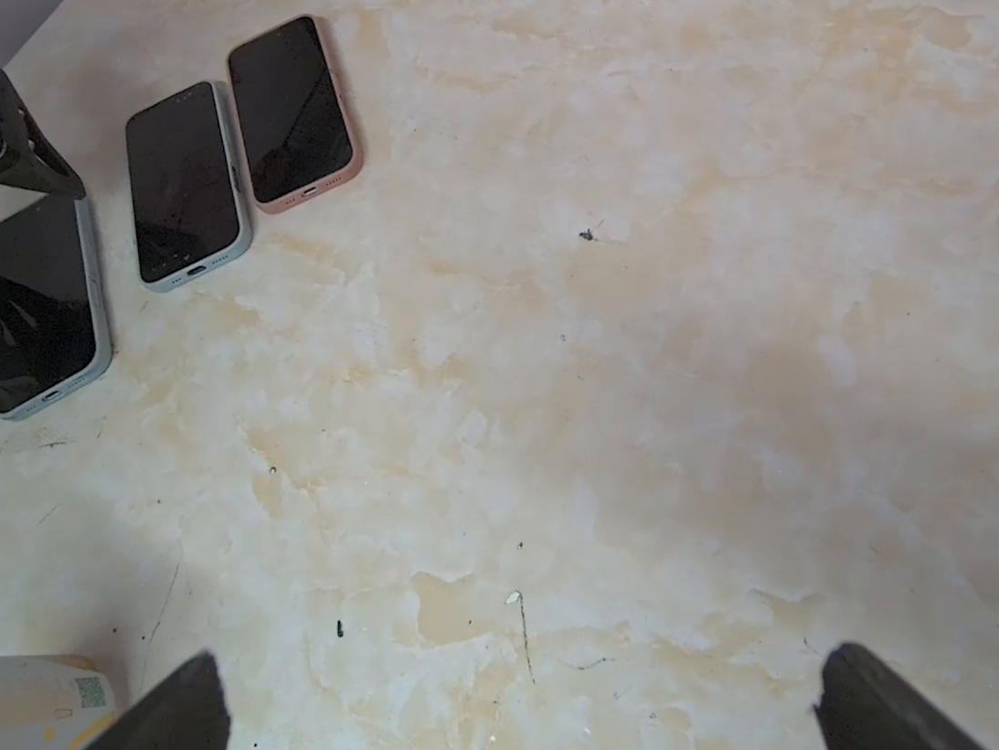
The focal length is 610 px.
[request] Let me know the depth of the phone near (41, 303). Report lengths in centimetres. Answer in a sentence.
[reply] The camera is 39.4 centimetres from the phone near (41, 303).
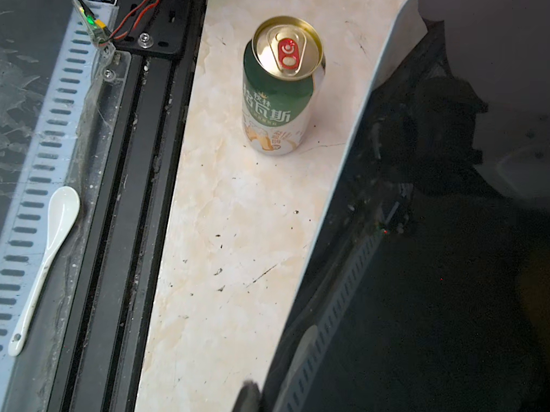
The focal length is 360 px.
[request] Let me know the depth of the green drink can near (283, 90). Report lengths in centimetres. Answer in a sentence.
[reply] The camera is 27.4 centimetres from the green drink can near (283, 90).
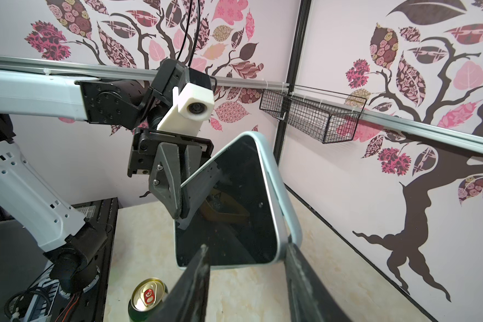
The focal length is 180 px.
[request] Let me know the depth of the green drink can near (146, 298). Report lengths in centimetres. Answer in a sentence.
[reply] The camera is 32.5 centimetres from the green drink can near (146, 298).
